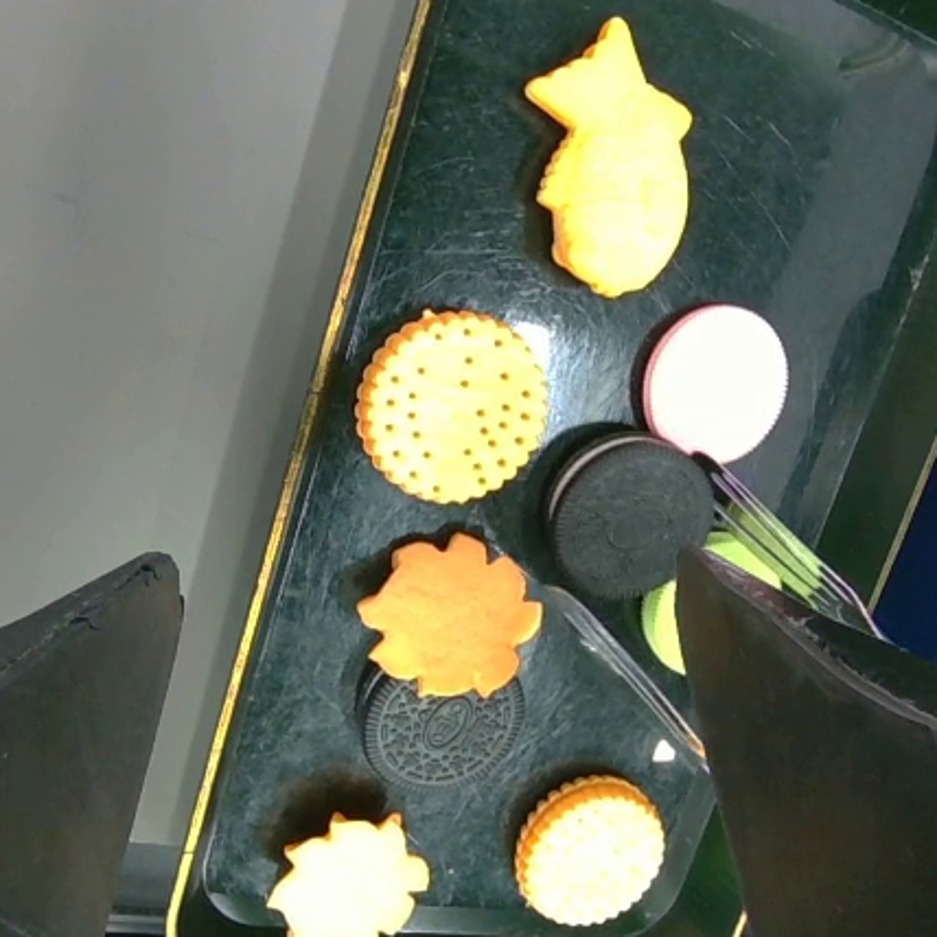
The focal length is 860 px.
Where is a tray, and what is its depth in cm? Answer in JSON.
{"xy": [861, 97], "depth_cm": 23.5}
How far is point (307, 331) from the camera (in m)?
0.212
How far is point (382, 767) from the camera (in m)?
0.228
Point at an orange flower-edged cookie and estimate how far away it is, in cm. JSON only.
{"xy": [454, 614], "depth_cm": 21.7}
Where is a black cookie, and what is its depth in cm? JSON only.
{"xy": [629, 502], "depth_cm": 22.7}
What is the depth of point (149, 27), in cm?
18.7
